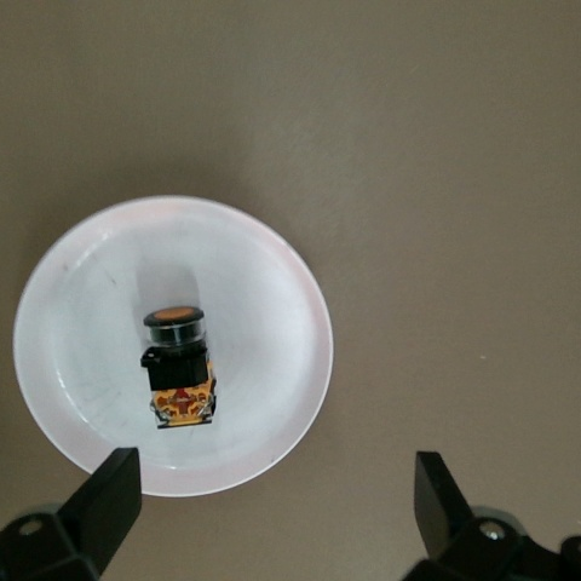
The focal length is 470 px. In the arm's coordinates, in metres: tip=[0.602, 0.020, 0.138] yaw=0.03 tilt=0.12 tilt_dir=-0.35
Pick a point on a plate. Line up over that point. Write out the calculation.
Plate: pixel (268, 327)
Going straight down, the gripper lands at: (268, 352)
Error right in the image ≈ -0.001 m
Error up in the image ≈ 0.016 m
Image right, in the arm's axes = (cos(yaw), sin(yaw)) = (cos(0.03), sin(0.03)) = (1.000, 0.030)
Image up, in the arm's axes = (-sin(yaw), cos(yaw)) = (-0.030, 1.000)
Move = error right × image right + error up × image up = -0.001 × (1.000, 0.030) + 0.016 × (-0.030, 1.000) = (-0.001, 0.016) m
Target = tip + move = (0.602, 0.020) + (-0.001, 0.016) = (0.601, 0.036) m
Length of the move = √((-0.001)² + 0.016²) = 0.016 m
Lined up before the move (within 0.02 m)? 0.016 < 0.02, so yes
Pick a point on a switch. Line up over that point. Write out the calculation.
Switch: pixel (177, 363)
Going straight down, the gripper lands at: (268, 352)
Error right in the image ≈ -0.053 m
Error up in the image ≈ 0.003 m
Image right, in the arm's axes = (cos(yaw), sin(yaw)) = (cos(0.03), sin(0.03)) = (1.000, 0.030)
Image up, in the arm's axes = (-sin(yaw), cos(yaw)) = (-0.030, 1.000)
Move = error right × image right + error up × image up = -0.053 × (1.000, 0.030) + 0.003 × (-0.030, 1.000) = (-0.053, 0.001) m
Target = tip + move = (0.602, 0.020) + (-0.053, 0.001) = (0.549, 0.021) m
Length of the move = √((-0.053)² + 0.001²) = 0.053 m
Lined up before the move (within 0.02 m)? 0.053 ≥ 0.02, so no
